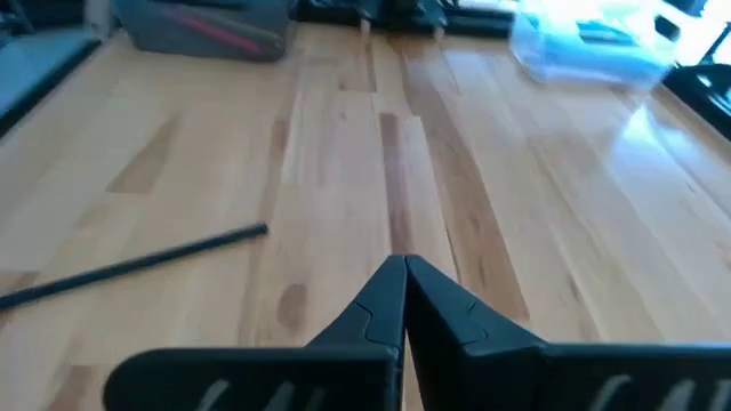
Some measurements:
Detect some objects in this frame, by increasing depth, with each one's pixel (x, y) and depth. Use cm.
gray plastic bin: [244, 30]; 40.0 cm
clear plastic container: [615, 41]; 44.9 cm

